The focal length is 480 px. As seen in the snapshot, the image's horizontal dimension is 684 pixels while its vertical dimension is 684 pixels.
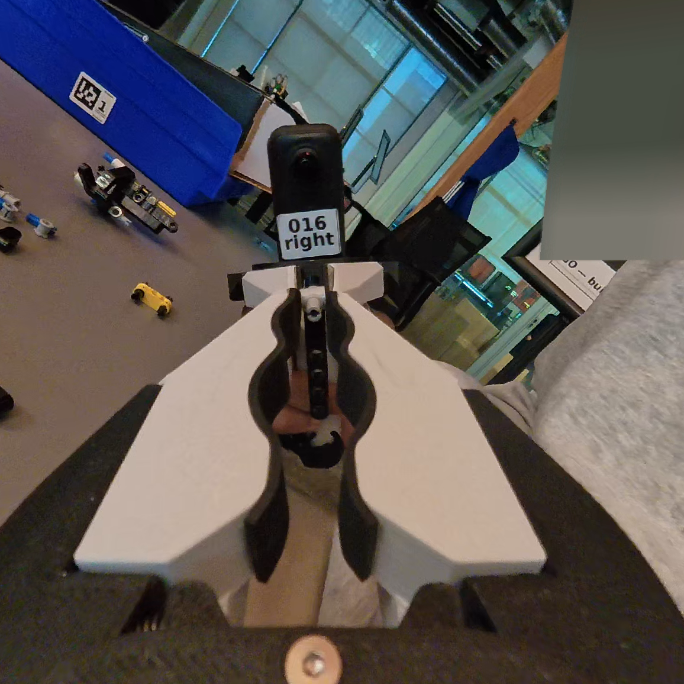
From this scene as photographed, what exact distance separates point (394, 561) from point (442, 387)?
0.037 m

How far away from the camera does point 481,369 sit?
13.982 feet

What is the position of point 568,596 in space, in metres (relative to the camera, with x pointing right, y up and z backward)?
(0.029, -0.032, -0.062)

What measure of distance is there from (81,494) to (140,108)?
496 mm

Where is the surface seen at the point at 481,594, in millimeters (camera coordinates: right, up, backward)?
(18, -32, -62)

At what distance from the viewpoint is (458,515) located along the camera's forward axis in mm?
71

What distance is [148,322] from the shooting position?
265mm

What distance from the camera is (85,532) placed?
0.066 m

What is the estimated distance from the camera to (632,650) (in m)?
0.057

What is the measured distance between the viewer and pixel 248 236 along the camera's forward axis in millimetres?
590

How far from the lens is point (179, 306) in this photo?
1.017ft

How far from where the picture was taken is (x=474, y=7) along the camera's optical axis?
176.01 inches

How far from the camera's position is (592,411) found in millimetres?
247

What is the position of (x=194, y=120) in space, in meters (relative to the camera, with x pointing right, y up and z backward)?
(-0.147, 0.218, -0.464)
